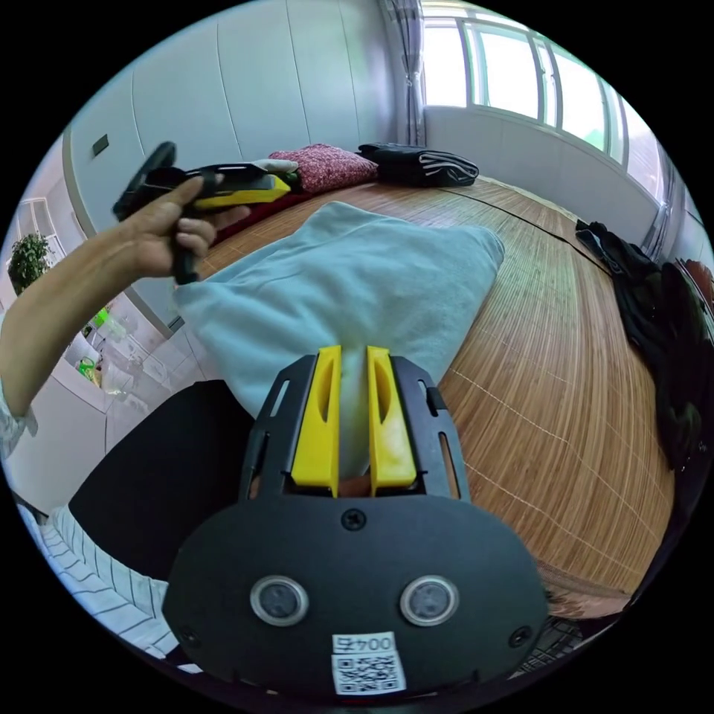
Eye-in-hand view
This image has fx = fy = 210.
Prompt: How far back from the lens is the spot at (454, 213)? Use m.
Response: Close to 0.385 m.

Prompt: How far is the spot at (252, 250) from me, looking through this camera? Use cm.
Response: It's 34.5 cm away.

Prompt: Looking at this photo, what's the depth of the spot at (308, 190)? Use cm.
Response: About 51.4 cm from the camera.

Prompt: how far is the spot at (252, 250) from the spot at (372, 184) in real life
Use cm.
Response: Somewhere around 55.0 cm.

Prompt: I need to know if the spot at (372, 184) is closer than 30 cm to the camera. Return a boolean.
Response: False

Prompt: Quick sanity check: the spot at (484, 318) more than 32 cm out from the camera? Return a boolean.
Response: False

